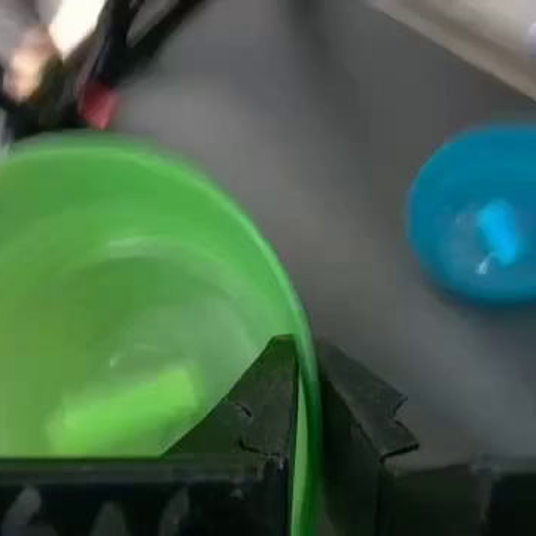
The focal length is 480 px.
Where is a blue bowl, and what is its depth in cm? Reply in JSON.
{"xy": [515, 198], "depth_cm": 34.6}
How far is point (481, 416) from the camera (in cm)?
31.2
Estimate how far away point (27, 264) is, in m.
0.143
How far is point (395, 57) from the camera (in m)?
0.428
